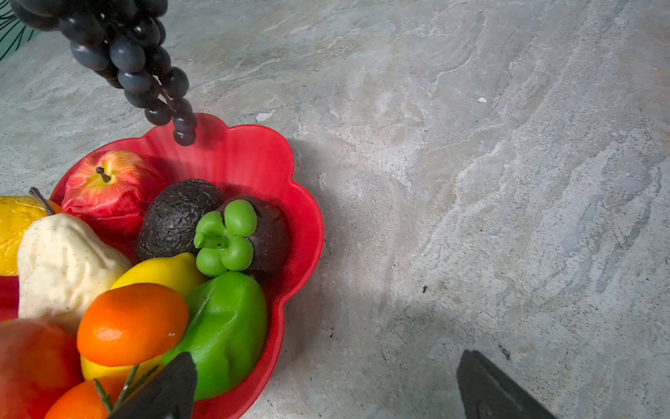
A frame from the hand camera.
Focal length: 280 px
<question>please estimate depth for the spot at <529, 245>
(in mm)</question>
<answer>219 millimeters.</answer>
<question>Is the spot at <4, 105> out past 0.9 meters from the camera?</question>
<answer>No.</answer>
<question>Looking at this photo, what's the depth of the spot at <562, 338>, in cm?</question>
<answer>18.6 centimeters.</answer>
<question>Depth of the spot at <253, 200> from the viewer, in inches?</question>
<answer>7.6 inches.</answer>
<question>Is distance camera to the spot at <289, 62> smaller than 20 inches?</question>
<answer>Yes.</answer>
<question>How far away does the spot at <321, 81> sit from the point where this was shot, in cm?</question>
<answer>35.2 centimeters.</answer>
